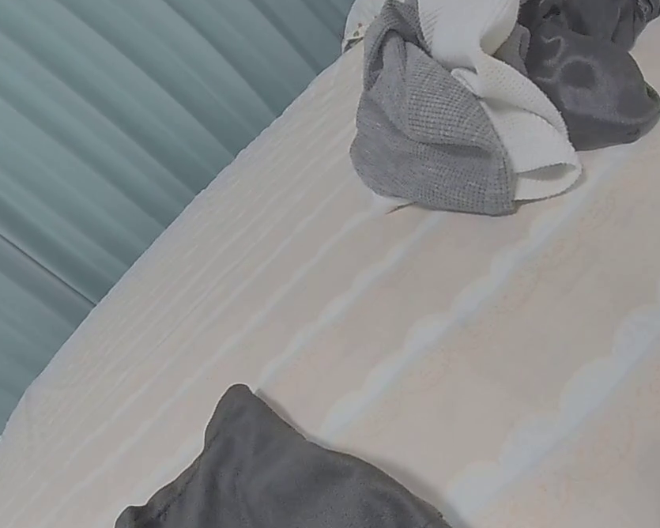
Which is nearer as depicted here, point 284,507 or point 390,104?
point 284,507

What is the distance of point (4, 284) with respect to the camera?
1.291 meters

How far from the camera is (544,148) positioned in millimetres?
218

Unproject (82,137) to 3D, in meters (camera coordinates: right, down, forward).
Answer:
(-0.793, -0.464, 1.233)

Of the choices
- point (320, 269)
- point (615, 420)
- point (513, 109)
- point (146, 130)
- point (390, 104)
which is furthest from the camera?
point (146, 130)

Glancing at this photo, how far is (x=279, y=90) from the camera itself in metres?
1.393

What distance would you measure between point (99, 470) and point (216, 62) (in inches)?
51.69

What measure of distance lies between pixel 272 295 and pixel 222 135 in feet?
3.854

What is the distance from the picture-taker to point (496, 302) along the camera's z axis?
192mm

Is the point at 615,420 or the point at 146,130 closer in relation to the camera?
the point at 615,420

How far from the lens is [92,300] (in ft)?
4.655

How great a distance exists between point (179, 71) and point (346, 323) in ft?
4.302

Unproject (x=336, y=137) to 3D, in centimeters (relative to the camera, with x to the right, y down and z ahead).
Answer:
(1.1, -16.9, 56.1)

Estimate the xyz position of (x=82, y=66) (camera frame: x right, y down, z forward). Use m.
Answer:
(-0.746, -0.684, 1.158)

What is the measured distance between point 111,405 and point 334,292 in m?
0.329

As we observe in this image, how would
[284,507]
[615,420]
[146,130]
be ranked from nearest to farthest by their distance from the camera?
[615,420], [284,507], [146,130]

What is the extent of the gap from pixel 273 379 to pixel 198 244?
0.467 m

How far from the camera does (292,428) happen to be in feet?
0.645

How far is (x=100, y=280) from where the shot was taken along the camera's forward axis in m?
1.406

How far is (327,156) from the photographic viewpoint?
0.526 meters

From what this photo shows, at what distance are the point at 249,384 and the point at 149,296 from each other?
47.8 cm

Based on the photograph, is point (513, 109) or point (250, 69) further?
point (250, 69)

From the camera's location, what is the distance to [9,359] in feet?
4.548
